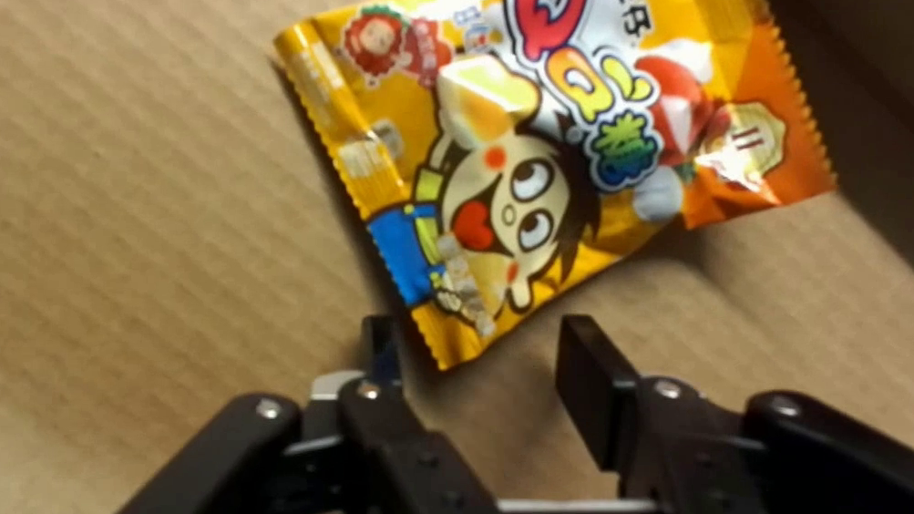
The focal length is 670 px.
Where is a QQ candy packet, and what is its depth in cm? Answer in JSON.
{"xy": [549, 131], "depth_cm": 15.5}
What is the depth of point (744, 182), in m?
0.162
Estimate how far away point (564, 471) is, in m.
0.182
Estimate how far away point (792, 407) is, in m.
0.119
